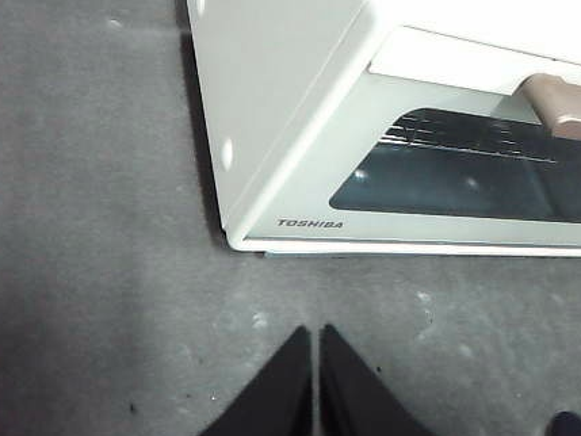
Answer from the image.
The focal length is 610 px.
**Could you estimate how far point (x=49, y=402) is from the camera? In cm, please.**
Roughly 29.7 cm.

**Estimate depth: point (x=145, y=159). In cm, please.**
That's 39.2 cm.

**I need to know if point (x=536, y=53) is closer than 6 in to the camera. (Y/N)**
N.

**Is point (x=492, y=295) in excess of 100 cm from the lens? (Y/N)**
N.

